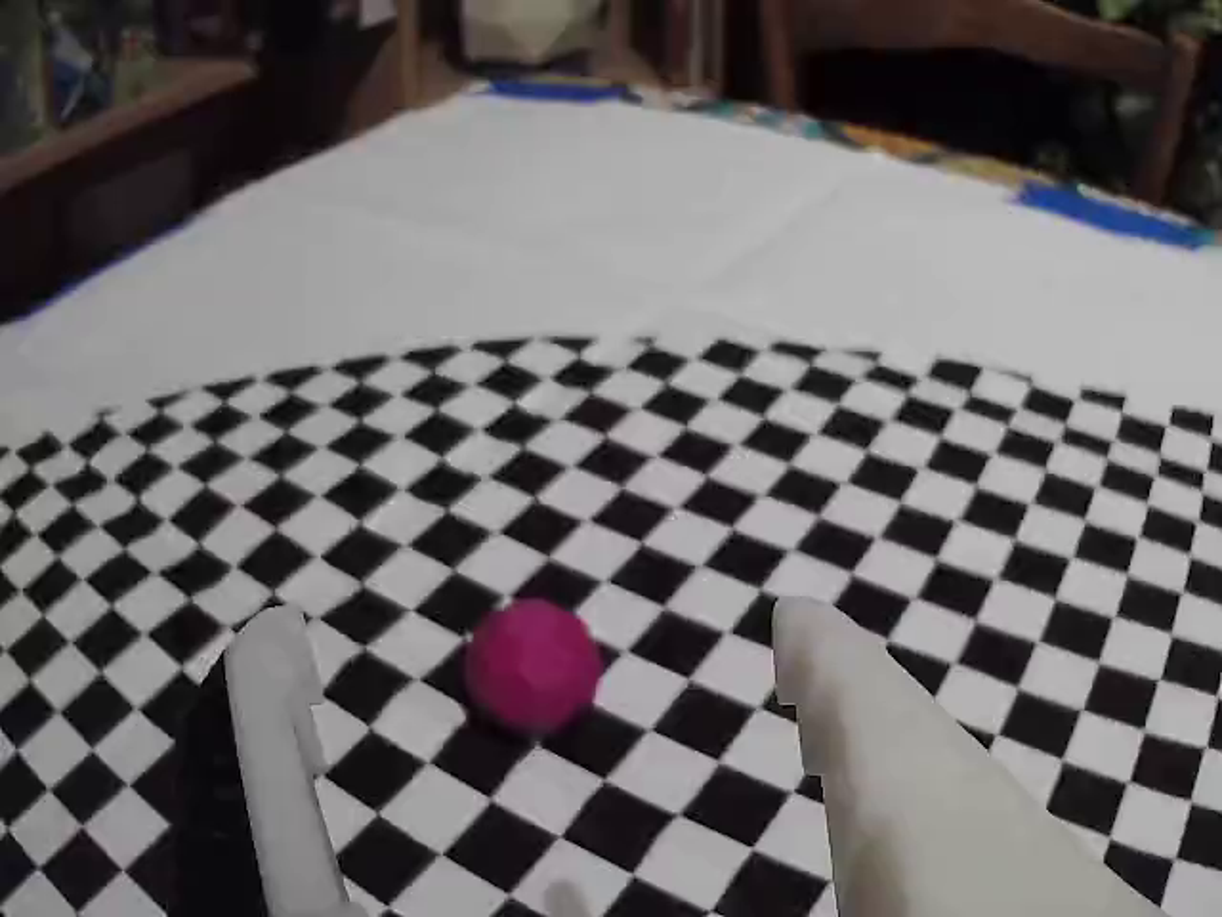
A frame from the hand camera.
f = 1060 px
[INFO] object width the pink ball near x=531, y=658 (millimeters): 32
